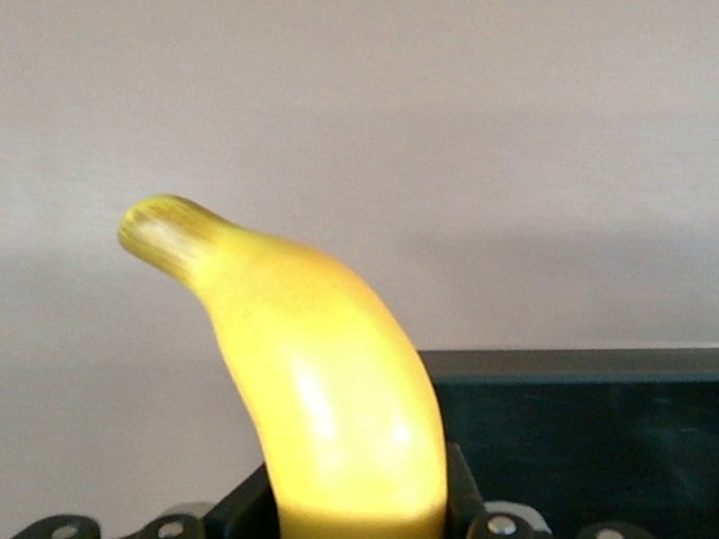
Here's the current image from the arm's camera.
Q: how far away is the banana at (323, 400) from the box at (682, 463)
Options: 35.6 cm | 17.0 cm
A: 35.6 cm
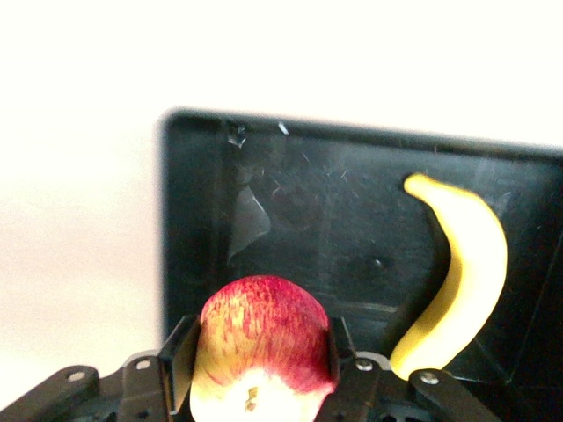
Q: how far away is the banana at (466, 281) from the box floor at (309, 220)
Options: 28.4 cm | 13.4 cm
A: 13.4 cm
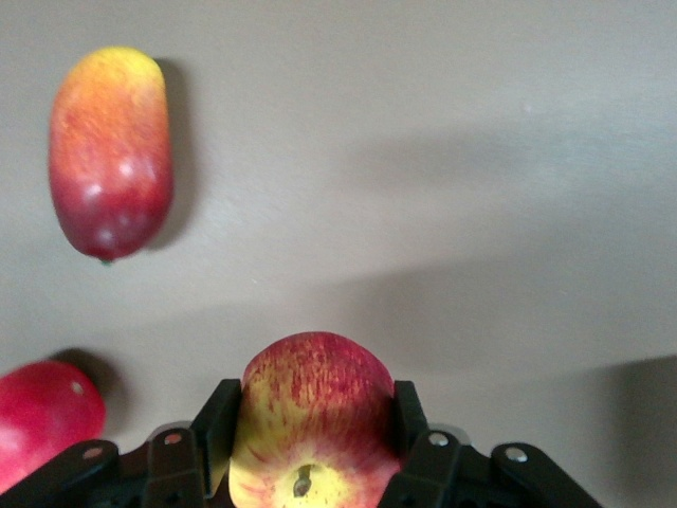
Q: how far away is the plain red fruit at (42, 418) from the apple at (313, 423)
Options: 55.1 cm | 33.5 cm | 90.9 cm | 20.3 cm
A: 20.3 cm
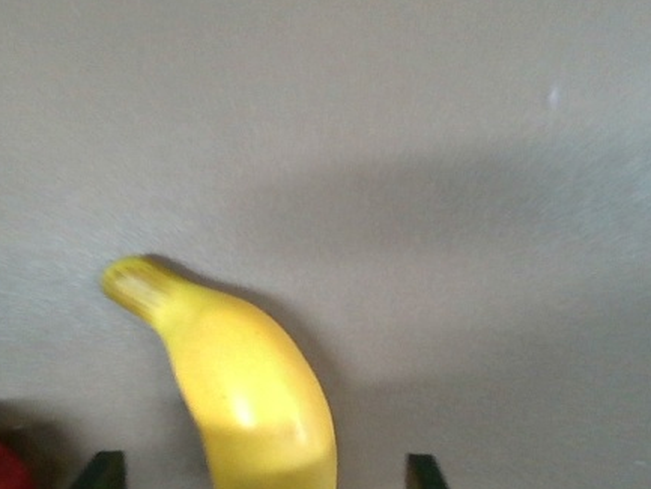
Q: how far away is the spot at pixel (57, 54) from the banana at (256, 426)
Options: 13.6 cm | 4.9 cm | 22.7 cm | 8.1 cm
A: 13.6 cm
